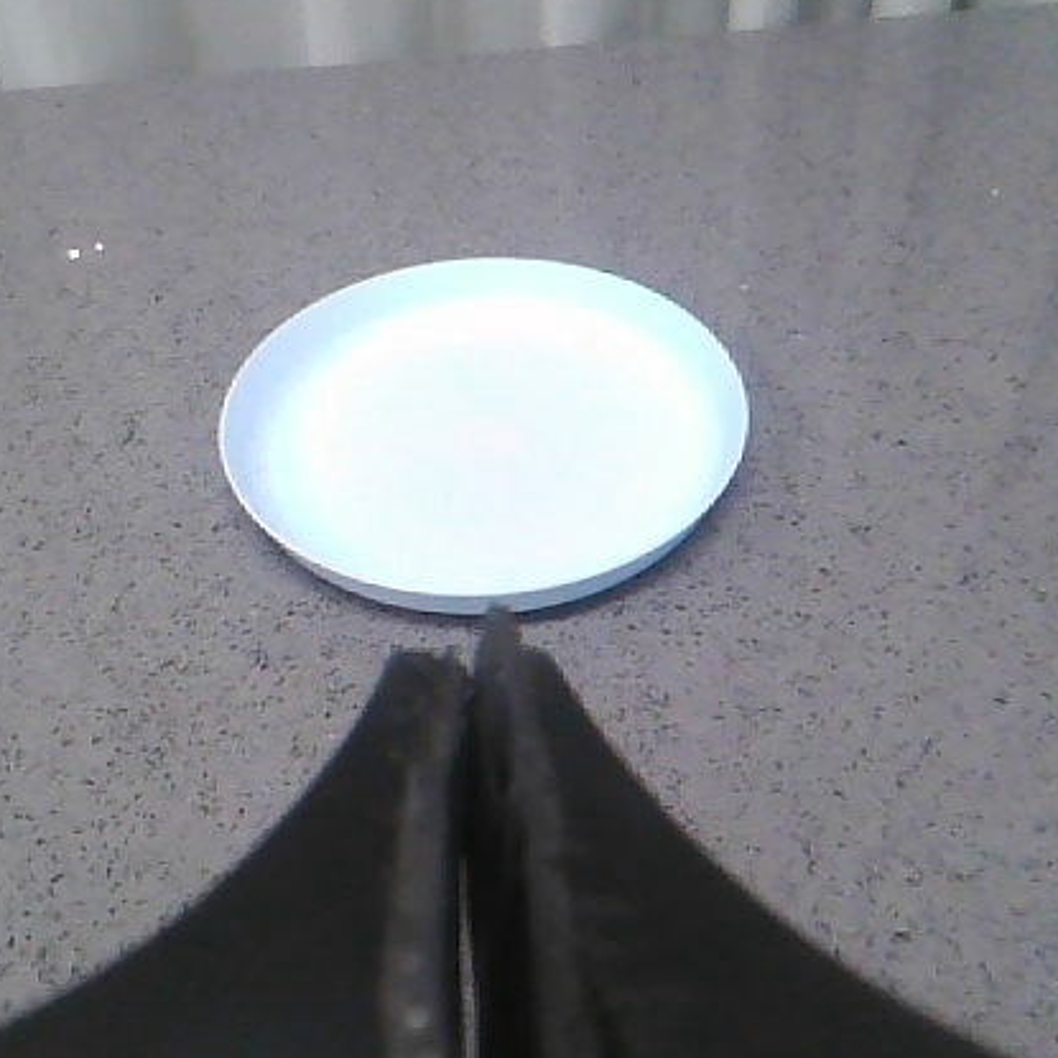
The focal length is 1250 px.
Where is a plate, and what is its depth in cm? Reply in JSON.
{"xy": [470, 434], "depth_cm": 45.8}
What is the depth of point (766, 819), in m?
0.333
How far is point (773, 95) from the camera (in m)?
0.652
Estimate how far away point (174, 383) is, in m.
0.492
